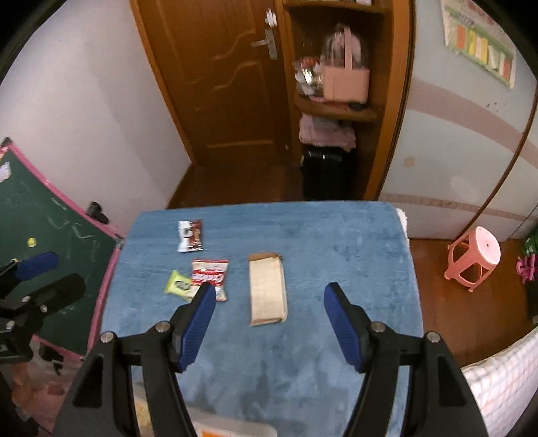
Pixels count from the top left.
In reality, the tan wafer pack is 2.4 inches wide.
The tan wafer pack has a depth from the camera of 13.2 inches.
